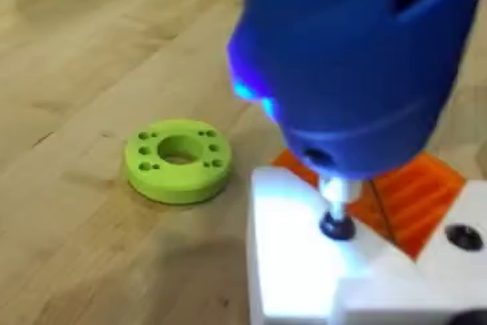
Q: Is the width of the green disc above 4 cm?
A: Yep
